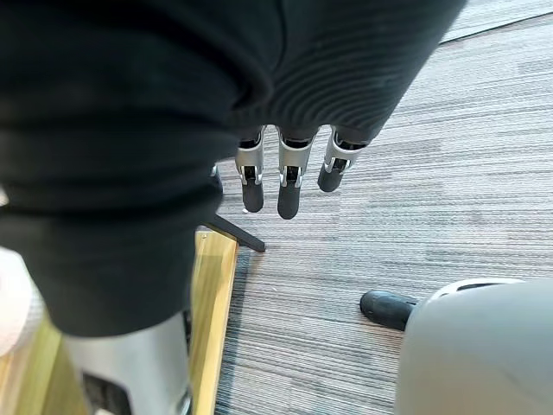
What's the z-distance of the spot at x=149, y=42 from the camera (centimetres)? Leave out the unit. 3.5
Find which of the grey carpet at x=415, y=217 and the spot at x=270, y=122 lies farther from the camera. grey carpet at x=415, y=217
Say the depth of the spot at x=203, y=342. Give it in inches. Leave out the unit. 21.2
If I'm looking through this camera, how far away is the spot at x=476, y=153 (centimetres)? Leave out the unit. 54.2
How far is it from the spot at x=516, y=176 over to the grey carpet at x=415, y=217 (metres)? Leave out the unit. 0.195
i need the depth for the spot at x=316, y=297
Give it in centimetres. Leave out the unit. 58.6
